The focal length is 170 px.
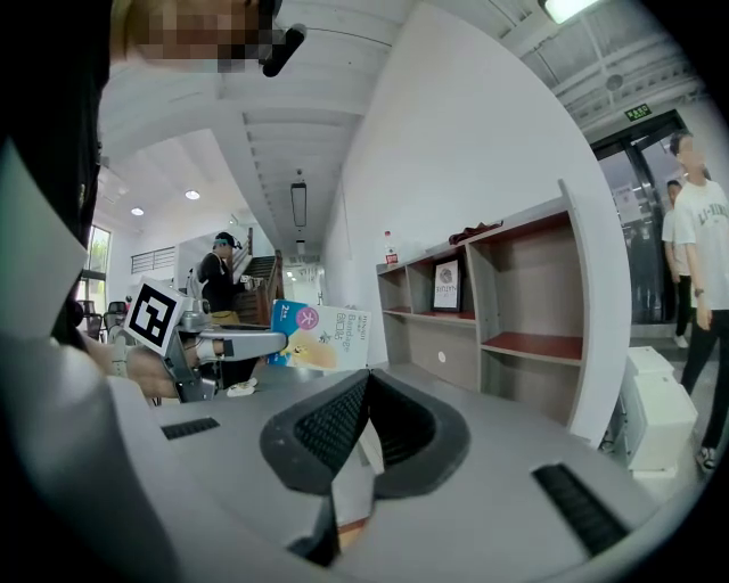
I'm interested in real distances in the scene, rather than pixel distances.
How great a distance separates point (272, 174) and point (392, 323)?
2469 millimetres

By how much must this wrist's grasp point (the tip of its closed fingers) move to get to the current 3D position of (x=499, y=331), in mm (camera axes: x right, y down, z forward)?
(393, 79, 323)

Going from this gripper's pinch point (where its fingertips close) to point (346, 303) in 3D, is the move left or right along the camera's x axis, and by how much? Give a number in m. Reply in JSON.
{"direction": "left", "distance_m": 0.289}

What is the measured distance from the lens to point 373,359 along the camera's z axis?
1.619 m

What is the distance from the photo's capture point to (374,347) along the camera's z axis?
1.567 m

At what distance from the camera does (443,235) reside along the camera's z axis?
645 mm

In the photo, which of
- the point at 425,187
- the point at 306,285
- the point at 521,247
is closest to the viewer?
the point at 521,247

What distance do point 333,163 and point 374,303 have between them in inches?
75.93

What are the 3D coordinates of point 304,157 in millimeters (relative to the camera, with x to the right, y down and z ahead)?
(-797, -1622, 1780)

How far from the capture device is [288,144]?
1.519 meters

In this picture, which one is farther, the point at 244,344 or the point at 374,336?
the point at 374,336

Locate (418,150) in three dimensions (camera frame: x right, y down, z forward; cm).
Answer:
(24.0, -65.5, 68.1)

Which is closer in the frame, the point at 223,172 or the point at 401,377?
the point at 401,377

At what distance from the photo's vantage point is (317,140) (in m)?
1.567

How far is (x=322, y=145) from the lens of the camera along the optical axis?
1.645 metres

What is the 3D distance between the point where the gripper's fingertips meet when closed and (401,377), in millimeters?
824

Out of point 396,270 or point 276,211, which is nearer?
point 396,270

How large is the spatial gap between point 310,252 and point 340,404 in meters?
4.234

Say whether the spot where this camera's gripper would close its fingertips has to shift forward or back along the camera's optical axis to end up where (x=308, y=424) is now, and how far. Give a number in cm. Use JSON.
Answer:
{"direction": "back", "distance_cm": 4.6}

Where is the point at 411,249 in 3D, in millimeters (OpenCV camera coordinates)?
(223, -194, 864)

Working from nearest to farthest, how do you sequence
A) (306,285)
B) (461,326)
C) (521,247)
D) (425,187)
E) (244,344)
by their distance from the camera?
(244,344)
(521,247)
(461,326)
(425,187)
(306,285)

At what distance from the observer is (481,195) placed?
455 mm

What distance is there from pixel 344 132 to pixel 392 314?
198.4 centimetres

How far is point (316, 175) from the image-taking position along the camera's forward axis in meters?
2.163

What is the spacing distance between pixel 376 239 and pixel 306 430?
126.8 centimetres

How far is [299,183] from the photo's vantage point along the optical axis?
1879 mm

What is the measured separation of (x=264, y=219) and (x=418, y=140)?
3129 mm
